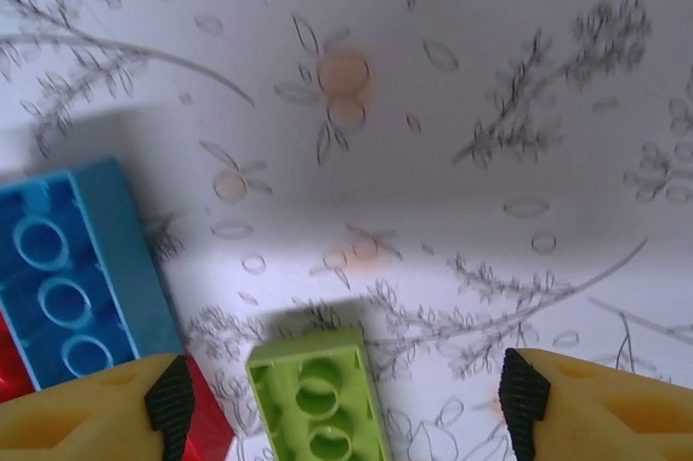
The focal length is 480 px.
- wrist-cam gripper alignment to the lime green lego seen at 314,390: 8 mm left and 36 mm down.
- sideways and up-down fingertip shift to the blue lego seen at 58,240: 72 mm left and 10 mm up.
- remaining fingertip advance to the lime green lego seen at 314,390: 28 mm.
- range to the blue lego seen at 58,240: 119 mm.
